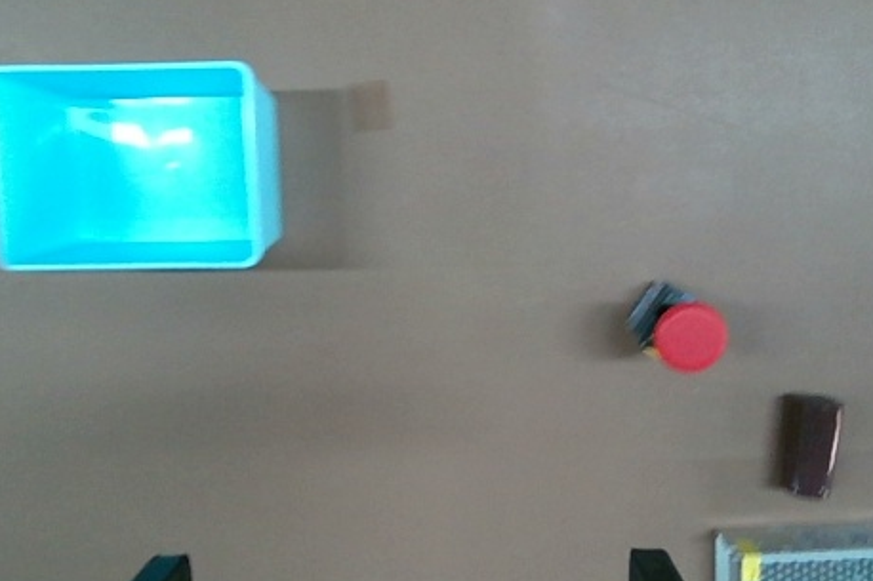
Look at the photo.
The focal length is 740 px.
Q1. Swinging the camera left or right: which one points it more at the red button at (x=687, y=334)?
A1. right

Q2. To slide the cyan box at (x=263, y=168) to the horizontal centre of the photo, which way should it move, right or left?
A2. right

